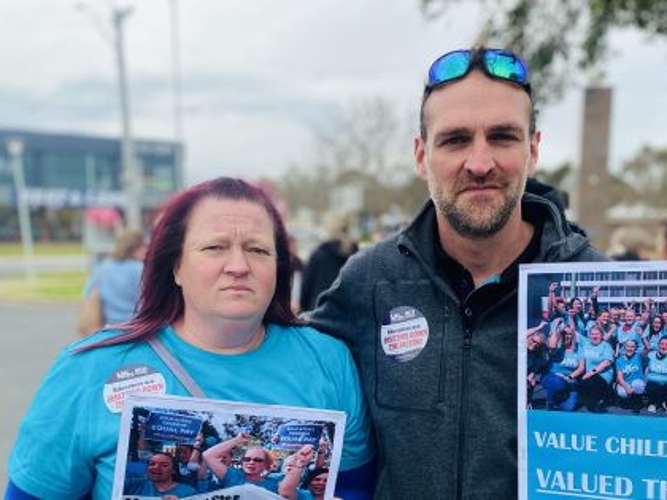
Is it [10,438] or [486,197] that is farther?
[10,438]

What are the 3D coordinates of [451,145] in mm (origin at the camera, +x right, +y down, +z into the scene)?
(316, -279, 1643)

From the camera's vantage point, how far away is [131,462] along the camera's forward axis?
4.84ft

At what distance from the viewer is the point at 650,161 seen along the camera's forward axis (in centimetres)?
2804

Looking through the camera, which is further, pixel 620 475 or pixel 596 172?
pixel 596 172

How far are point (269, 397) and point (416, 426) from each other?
40 cm

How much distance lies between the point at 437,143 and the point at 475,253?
0.32 metres

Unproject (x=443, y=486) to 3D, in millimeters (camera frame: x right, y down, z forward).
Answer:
(285, 611, 1593)

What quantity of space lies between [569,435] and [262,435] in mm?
712

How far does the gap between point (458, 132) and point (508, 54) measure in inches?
10.9

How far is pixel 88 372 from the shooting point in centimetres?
163

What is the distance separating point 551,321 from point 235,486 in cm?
84

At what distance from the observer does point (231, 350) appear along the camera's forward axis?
5.68 feet

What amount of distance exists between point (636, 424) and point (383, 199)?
1107 inches

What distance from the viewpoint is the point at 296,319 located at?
189 cm

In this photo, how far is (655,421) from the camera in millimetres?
1331

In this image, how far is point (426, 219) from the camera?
189cm

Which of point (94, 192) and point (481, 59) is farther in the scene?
point (94, 192)

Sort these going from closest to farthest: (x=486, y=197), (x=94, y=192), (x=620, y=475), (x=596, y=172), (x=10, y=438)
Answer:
(x=620, y=475)
(x=486, y=197)
(x=10, y=438)
(x=596, y=172)
(x=94, y=192)

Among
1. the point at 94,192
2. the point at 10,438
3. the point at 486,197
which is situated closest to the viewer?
the point at 486,197

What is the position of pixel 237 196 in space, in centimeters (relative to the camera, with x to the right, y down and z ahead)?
(-27, -15, 177)

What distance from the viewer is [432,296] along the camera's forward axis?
1.73 m

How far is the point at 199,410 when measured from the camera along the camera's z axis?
147 centimetres
